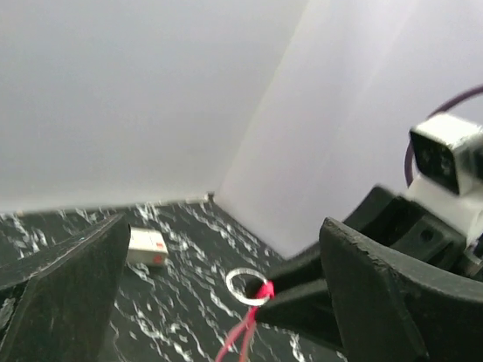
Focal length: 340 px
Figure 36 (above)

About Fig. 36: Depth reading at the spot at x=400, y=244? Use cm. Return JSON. {"result_cm": 21.0}
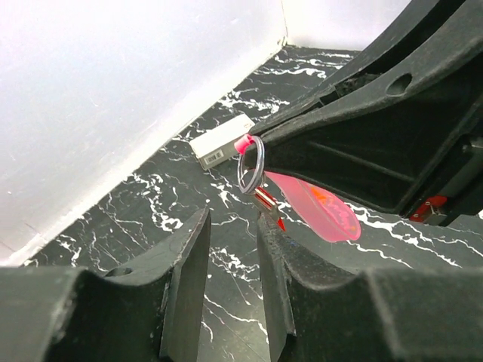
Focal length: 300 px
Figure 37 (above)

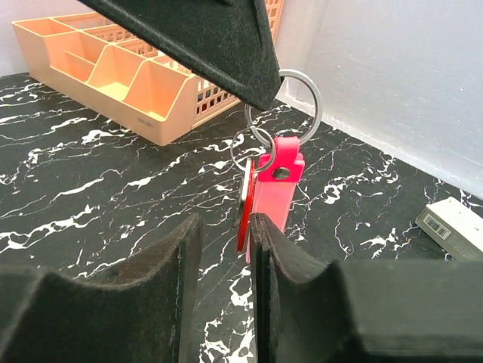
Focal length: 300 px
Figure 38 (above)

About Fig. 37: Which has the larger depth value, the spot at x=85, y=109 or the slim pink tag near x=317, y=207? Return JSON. {"result": "spot at x=85, y=109"}
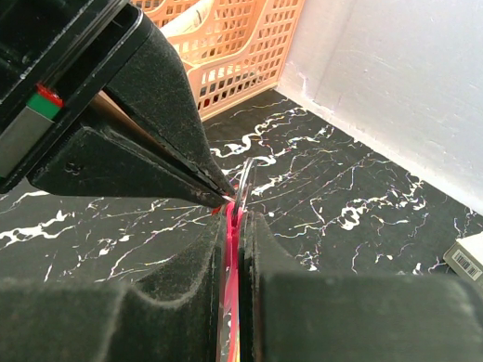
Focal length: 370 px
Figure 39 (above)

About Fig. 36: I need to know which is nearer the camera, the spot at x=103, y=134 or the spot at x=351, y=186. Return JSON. {"result": "spot at x=103, y=134"}
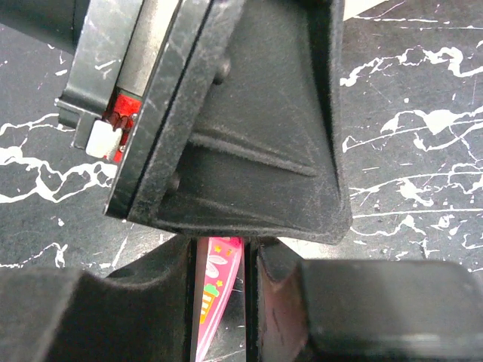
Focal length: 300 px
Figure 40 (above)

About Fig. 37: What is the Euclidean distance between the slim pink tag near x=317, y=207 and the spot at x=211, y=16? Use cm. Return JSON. {"result_cm": 58.4}
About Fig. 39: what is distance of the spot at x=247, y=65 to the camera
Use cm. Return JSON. {"result_cm": 54.2}
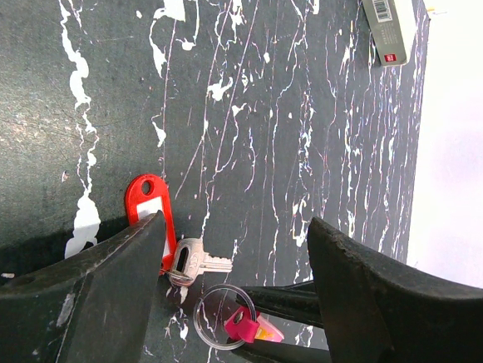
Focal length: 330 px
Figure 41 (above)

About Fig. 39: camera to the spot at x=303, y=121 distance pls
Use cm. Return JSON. {"result_cm": 58.3}
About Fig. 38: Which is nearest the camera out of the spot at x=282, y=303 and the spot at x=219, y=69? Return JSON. {"result": "spot at x=282, y=303"}
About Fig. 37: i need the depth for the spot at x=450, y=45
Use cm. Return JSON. {"result_cm": 8.9}
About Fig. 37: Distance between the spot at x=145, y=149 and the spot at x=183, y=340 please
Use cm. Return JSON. {"result_cm": 55.4}
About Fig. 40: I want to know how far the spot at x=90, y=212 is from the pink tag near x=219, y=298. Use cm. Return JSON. {"result_cm": 9.4}
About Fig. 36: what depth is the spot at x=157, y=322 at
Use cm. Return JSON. {"result_cm": 46.6}
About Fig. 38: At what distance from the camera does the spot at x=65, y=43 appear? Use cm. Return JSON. {"result_cm": 48.3}
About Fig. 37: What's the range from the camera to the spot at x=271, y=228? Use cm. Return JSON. {"result_cm": 11.8}
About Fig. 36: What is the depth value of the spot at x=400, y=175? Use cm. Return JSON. {"result_cm": 72.8}
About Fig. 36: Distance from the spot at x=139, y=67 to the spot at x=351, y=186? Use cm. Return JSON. {"result_cm": 51.3}
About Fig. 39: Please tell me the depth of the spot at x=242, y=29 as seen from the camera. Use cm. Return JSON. {"result_cm": 62.8}
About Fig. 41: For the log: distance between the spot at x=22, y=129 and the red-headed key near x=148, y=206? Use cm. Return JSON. {"result_cm": 5.8}
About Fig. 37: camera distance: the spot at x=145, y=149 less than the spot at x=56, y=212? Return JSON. {"result": false}
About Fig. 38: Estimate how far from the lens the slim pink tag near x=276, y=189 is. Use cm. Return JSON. {"result_cm": 13.3}
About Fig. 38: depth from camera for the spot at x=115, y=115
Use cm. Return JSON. {"result_cm": 45.6}
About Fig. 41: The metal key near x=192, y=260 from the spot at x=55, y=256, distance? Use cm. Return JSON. {"result_cm": 6.2}
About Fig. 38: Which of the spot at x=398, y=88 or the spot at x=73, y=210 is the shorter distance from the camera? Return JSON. {"result": "spot at x=73, y=210"}
